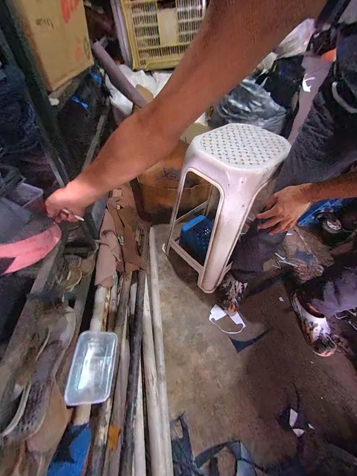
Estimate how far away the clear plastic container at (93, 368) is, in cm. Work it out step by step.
Endpoints: (97, 331), (85, 404)
True size ≈ 22.5 cm
Size in pixels = √((97 − 85)² + (404 − 331)²) = 74 px
Focal length ≈ 180 px
Distance = focal length × true size / size in pixels = 180 × 22.5 / 74 = 54.7 cm
